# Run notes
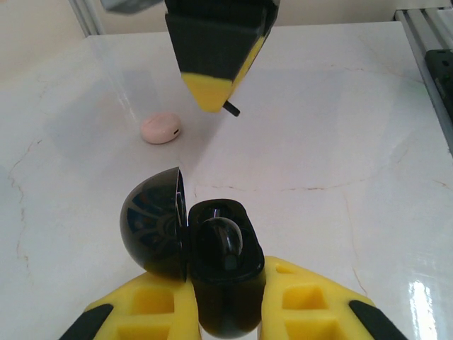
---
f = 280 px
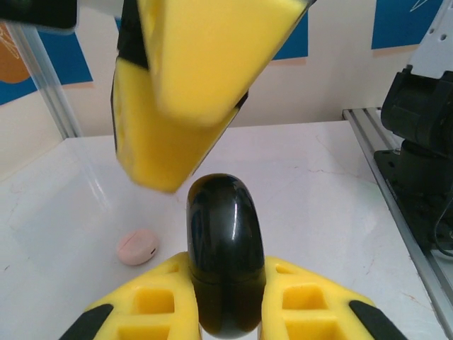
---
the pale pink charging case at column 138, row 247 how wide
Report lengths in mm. About 50 millimetres.
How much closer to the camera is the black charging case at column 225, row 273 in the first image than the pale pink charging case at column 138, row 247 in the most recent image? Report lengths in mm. 257 millimetres.
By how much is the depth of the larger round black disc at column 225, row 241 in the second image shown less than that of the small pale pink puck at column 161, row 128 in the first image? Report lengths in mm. 254 millimetres.
